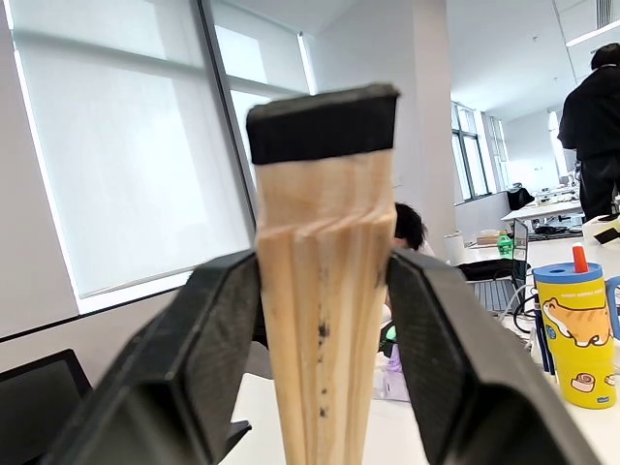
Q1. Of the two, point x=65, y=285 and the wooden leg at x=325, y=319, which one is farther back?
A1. That's point x=65, y=285.

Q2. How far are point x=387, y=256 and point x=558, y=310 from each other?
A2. Around 49.3 cm, point to point.

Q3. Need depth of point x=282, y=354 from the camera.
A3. Somewhere near 10.5 cm.

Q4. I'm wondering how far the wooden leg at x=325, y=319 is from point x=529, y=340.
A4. It comes to 76.0 cm.

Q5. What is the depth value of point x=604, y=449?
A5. Somewhere near 36.1 cm.

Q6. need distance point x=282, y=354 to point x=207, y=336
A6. I get 4.7 cm.

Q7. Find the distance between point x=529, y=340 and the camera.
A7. It's about 66.1 cm away.

